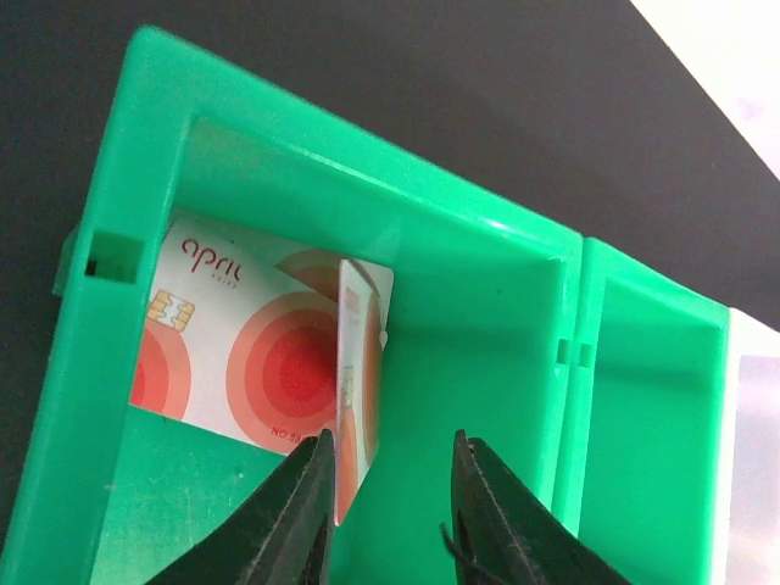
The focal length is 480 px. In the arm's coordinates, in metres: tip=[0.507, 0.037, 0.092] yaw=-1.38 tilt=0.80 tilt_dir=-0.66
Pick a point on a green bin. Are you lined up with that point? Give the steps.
Green bin: at (126, 486)
Spot straight below the gripper: (258, 408)
Gap right in the image ~ -0.036 m
Gap up in the image ~ -0.019 m
Image right, in the arm's axes = (cos(yaw), sin(yaw)) = (cos(-1.38), sin(-1.38)) = (0.190, -0.982)
Image up, in the arm's axes = (-sin(yaw), cos(yaw)) = (0.982, 0.190)
Move = gap right * image right + gap up * image up = -0.036 * (0.190, -0.982) + (-0.019) * (0.982, 0.190) = (-0.025, 0.032) m
New position = tip + move = (0.507, 0.037) + (-0.025, 0.032) = (0.482, 0.069) m
Distance to move = sqrt((-0.025)**2 + 0.032**2) = 0.041 m
Lined up (within 0.02 m)? 0.041 >= 0.02, so no
